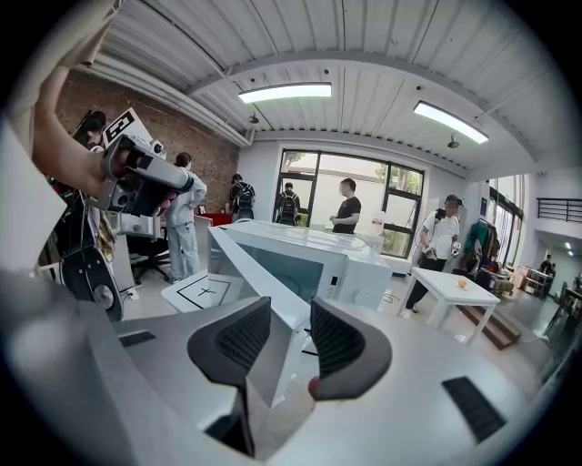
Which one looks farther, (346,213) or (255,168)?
(255,168)

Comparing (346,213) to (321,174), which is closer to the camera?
(346,213)

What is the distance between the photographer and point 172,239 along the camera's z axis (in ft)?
3.800

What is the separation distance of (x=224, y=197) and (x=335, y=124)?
106.23 inches

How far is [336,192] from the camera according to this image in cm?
281.8

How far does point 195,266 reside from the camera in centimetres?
131.4

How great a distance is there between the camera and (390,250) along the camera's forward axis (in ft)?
8.924

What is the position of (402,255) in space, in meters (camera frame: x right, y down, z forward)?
(2.651, 0.575, 2.638)

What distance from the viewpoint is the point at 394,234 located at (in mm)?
2642

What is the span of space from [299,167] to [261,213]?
4.419 ft

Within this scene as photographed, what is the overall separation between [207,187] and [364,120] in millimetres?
3037

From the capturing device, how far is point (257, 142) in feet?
9.363

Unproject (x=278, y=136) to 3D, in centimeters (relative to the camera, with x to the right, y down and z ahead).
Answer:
(-21.0, -203.5, 261.4)

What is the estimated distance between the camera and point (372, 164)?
2.520 meters

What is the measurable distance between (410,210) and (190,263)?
13.184ft

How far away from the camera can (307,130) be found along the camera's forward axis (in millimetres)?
2443

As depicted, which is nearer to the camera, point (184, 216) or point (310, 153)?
point (184, 216)
